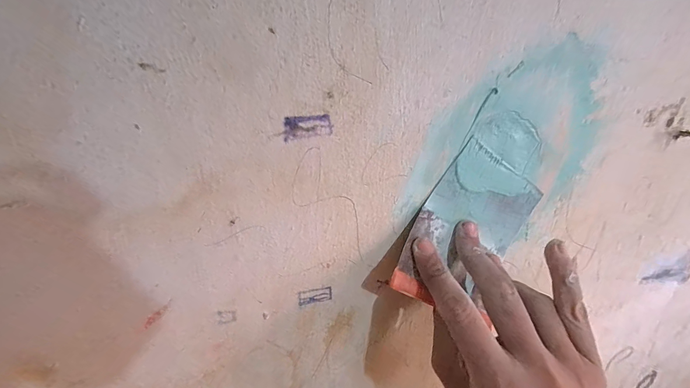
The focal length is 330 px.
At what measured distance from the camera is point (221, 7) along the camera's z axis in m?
0.133

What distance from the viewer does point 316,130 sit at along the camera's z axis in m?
0.164

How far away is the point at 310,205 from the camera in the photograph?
179 millimetres

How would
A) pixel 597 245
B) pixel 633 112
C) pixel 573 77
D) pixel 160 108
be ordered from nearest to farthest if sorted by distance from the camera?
pixel 160 108, pixel 573 77, pixel 633 112, pixel 597 245

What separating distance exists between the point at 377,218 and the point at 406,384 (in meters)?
0.153

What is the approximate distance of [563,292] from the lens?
0.176 m

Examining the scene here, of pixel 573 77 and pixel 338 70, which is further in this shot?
pixel 573 77

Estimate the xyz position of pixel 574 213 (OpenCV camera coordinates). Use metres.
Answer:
(0.169, 0.014, 0.248)

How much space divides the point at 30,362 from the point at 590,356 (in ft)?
0.904

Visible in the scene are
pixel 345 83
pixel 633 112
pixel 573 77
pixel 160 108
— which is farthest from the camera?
pixel 633 112

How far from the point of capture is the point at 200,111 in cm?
14.4

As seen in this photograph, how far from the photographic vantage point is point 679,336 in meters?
0.392

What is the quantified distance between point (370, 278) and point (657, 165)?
0.243 m

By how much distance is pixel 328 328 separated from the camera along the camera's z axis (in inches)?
8.42

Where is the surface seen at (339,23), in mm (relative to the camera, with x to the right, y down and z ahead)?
(-3, -77, 149)

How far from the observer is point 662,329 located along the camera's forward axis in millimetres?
374

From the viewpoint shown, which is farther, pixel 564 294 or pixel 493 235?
pixel 493 235

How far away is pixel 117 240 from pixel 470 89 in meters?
0.194

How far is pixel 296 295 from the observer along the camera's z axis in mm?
197

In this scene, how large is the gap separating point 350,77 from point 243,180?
2.87 inches

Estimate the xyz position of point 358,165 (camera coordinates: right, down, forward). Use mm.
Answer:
(7, -16, 179)

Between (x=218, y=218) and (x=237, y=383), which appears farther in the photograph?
(x=237, y=383)

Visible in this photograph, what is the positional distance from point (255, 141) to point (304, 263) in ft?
0.249
